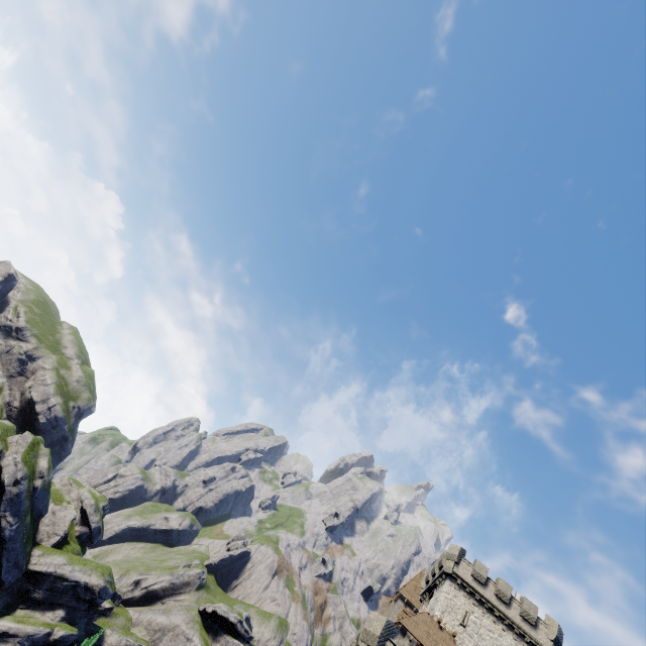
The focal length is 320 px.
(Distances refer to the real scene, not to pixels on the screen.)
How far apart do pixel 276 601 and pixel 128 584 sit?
33.3 m

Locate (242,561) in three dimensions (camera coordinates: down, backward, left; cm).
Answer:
(5806, -7856, 1952)

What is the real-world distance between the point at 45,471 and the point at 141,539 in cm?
4590

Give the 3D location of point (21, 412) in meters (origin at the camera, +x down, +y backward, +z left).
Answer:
(16.38, -59.22, 55.24)

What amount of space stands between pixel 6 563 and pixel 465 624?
51.5 m

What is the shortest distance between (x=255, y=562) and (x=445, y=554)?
59933mm

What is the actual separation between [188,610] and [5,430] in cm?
4162

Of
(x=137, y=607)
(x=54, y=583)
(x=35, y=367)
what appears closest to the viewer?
(x=54, y=583)

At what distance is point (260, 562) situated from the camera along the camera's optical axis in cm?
7994

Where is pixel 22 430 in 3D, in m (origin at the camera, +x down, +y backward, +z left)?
(19.76, -59.38, 55.20)

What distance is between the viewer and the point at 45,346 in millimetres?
66250

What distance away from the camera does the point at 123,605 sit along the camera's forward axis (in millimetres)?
55531

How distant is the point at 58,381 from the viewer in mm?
63688

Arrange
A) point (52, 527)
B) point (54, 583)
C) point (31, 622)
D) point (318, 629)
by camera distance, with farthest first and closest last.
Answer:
point (318, 629)
point (52, 527)
point (54, 583)
point (31, 622)

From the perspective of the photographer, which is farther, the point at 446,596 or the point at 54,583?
the point at 54,583

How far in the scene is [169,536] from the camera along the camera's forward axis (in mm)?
79438

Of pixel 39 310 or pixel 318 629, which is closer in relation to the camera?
pixel 39 310

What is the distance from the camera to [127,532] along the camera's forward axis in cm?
7388

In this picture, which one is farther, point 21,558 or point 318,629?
point 318,629

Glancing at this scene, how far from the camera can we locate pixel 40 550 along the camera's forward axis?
41969mm

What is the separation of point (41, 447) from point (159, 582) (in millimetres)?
35440

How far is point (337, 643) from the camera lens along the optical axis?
261 feet

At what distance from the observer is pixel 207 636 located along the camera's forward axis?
171ft
